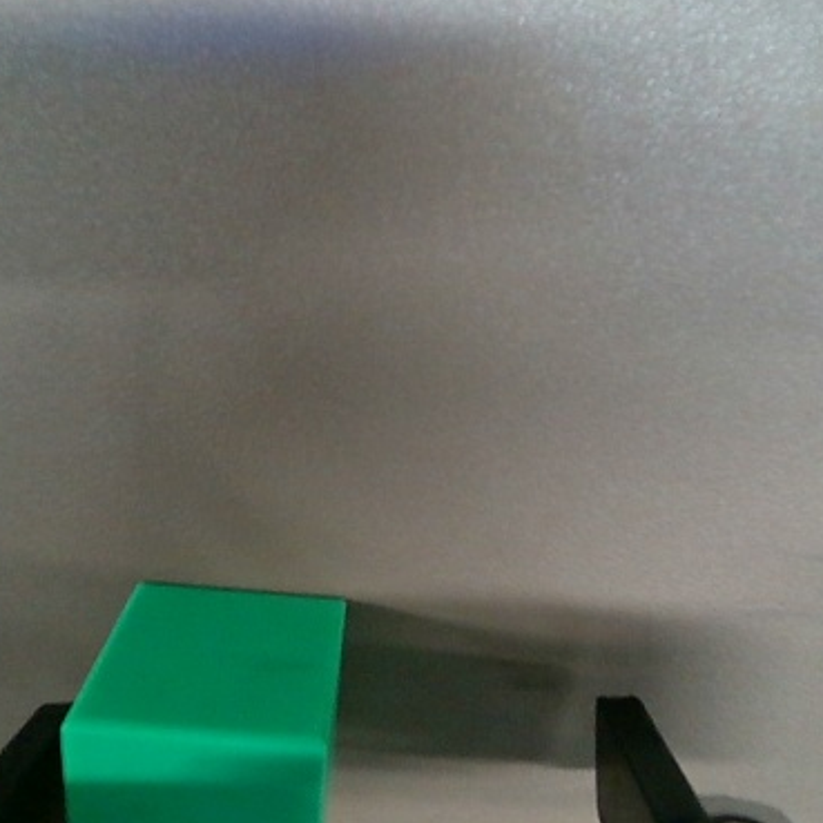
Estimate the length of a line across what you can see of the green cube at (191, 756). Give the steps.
Actual size ≈ 3.4 cm
Endpoints: (64, 745), (328, 768)
Apparent size = √((328 − 64)² + (768 − 745)²) = 265 px
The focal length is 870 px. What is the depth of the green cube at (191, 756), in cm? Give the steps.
Distance = focal length × actual size / apparent size = 870 × 3.4 / 265 = 11.2 cm
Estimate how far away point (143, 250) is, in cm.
12.1
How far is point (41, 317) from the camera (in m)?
0.12
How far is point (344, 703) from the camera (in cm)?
14.8
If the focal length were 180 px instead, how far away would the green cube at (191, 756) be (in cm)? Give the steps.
Distance = focal length × actual size / apparent size = 180 × 3.4 / 265 = 2.3 cm
